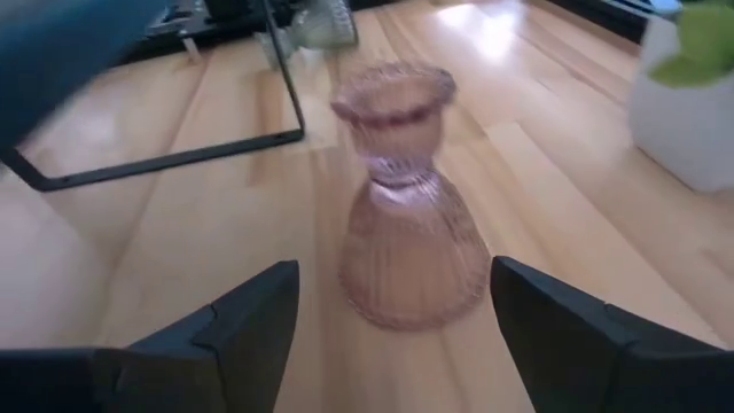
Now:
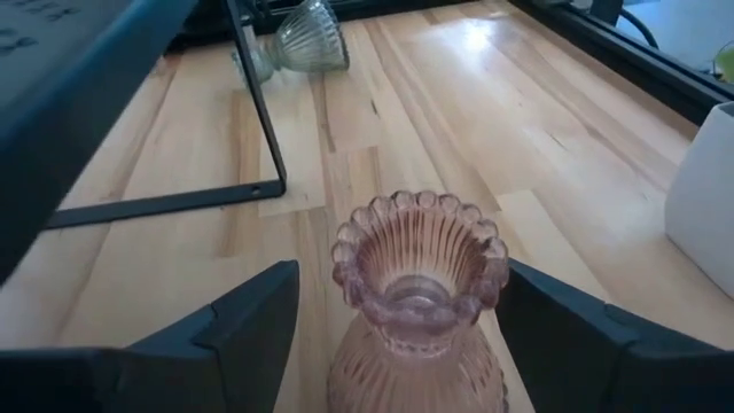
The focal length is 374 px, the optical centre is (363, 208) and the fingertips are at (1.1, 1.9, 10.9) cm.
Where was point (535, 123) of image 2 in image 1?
[523, 72]
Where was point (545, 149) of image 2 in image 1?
[531, 91]
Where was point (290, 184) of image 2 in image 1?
[308, 131]
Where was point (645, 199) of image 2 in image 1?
[619, 121]
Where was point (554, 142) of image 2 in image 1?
[540, 85]
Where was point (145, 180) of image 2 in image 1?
[186, 140]
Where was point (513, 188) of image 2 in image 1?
[499, 121]
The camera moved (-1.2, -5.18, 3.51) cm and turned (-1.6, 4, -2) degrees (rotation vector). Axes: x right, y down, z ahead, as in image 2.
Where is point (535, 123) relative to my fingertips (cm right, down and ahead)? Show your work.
In image 1: (523, 72)
Lens distortion: small
With the camera's turn undone = (523, 72) rotated by (1.6, -4, 2) degrees = (499, 69)
Parallax in y = 69 - 123 = -54 px
Pixels from centre = 69 - 208 = -139 px
Depth = (focal length * move down - pixels from centre * move ahead) / parallax = (374 * (-5.18) - (-139) * 3.51) / (-54) = (-1937.32 - (-487.89)) / (-54) = -1449.43 / (-54) = 26.8 cm
Right of the camera = (x - centre x) * depth / focal length = (535 - 363) * 26.8 / 374 = 12.3 cm
Down from the camera = (y - centre y) * depth / focal length = (123 - 208) * 26.8 / 374 = -6.1 cm
From the fingertips = (right, down, depth) - fingertips = (12.3, -6.1, 26.8) - (1.1, 1.9, 10.9) = (11.2, -8.0, 15.9) cm
Would closing now pinch that exact spot? no
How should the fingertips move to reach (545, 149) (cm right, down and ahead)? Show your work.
In image 1: (531, 91)
Lens distortion: small
With the camera's turn undone = (531, 91) rotated by (1.6, -4, 2) degrees = (506, 88)
Parallax in y = 88 - 149 = -61 px
Pixels from centre = 88 - 208 = -120 px
Depth = (focal length * move down - pixels from centre * move ahead) / parallax = (374 * (-5.18) - (-120) * 3.51) / (-61) = (-1937.32 - (-421.2)) / (-61) = -1516.12 / (-61) = 24.9 cm
Right of the camera = (x - centre x) * depth / focal length = (545 - 363) * 24.9 / 374 = 12.1 cm
Down from the camera = (y - centre y) * depth / focal length = (149 - 208) * 24.9 / 374 = -3.9 cm
From the fingertips = (right, down, depth) - fingertips = (12.1, -3.9, 24.9) - (1.1, 1.9, 10.9) = (11.0, -5.8, 14.0) cm
Would closing now pinch that exact spot? no
